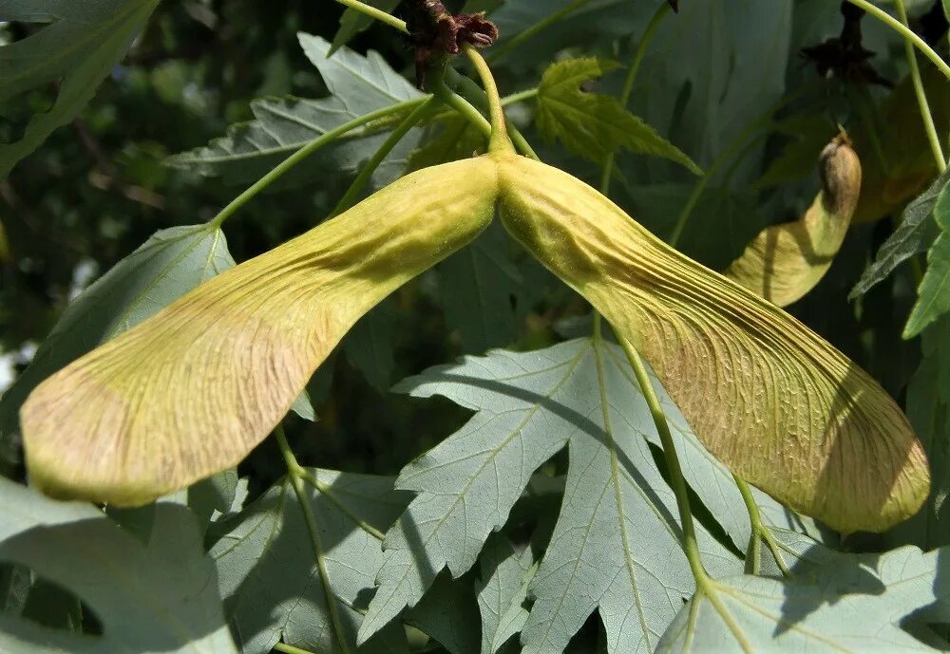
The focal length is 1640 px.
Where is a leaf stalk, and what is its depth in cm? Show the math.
Position in the image: (307, 153)
Edges: (208, 223), (427, 96)
Apparent size = sqrt((427 - 208)^2 + (223 - 96)^2) = 253 px
True size ≈ 2.7 cm
Depth = focal length * true size / apparent size = 1640 * 2.7 / 253 = 17.5 cm
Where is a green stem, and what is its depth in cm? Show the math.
Position in the image: (671, 462)
Edges: (616, 331), (705, 584)
Apparent size = sqrt((705 - 616)^2 + (584 - 331)^2) = 268 px
True size ≈ 2.6 cm
Depth = focal length * true size / apparent size = 1640 * 2.6 / 268 = 15.9 cm
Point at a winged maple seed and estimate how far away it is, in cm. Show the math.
Position in the image: (414, 226)
Edges: (42, 385), (900, 412)
Apparent size = sqrt((900 - 42)^2 + (412 - 385)^2) = 858 px
True size ≈ 7.6 cm
Depth = focal length * true size / apparent size = 1640 * 7.6 / 858 = 14.5 cm
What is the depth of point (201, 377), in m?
0.137
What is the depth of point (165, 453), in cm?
13.3
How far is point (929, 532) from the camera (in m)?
0.172
